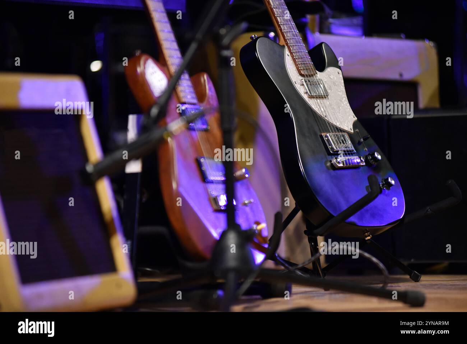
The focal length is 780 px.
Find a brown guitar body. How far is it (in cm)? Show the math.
Pixel: (188, 169)
Edge pixels: (147, 55), (257, 260)
Apparent span = sqrt((257 - 147)**2 + (260 - 55)**2) = 233 px
Actual span ~ 39.4 cm
Depth = focal length * actual span / apparent span = 780 * 39.4 / 233 = 131.9 cm
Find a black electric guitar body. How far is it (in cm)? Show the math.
Pixel: (322, 141)
Edge pixels: (262, 38), (378, 233)
Apparent span = sqrt((378 - 262)**2 + (233 - 38)**2) = 227 px
Actual span ~ 40.2 cm
Depth = focal length * actual span / apparent span = 780 * 40.2 / 227 = 138.1 cm
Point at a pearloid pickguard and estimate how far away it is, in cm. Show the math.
Pixel: (329, 103)
Edge pixels: (285, 48), (352, 132)
Apparent span = sqrt((352 - 285)**2 + (132 - 48)**2) = 107 px
Actual span ~ 20.1 cm
Depth = focal length * actual span / apparent span = 780 * 20.1 / 107 = 146.5 cm
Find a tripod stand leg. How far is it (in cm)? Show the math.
Pixel: (343, 287)
Edge pixels: (259, 273), (424, 299)
Apparent span = sqrt((424 - 259)**2 + (299 - 273)**2) = 167 px
Actual span ~ 24.3 cm
Depth = focal length * actual span / apparent span = 780 * 24.3 / 167 = 113.5 cm
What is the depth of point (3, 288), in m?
0.986
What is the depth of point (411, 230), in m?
1.591
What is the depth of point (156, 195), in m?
1.565
